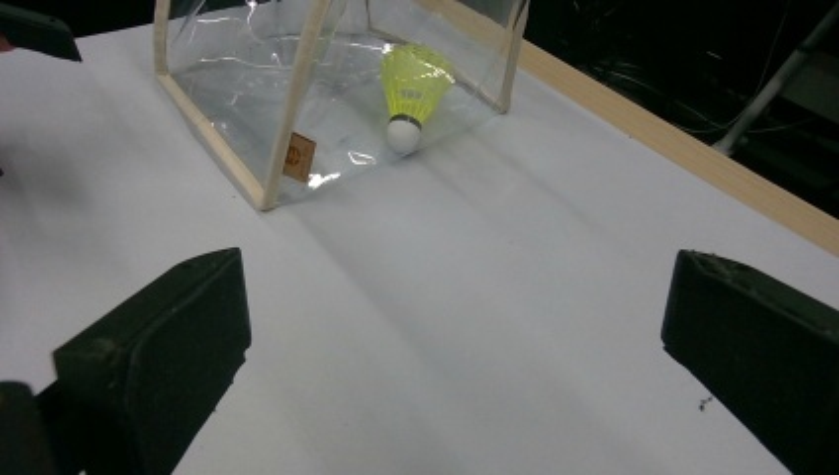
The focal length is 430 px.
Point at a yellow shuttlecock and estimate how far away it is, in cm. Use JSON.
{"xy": [418, 80], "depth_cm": 36.0}
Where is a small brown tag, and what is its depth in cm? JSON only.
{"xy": [301, 145], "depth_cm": 28.3}
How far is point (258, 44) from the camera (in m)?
0.419
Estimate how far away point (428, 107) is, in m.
0.362
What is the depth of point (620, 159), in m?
0.381
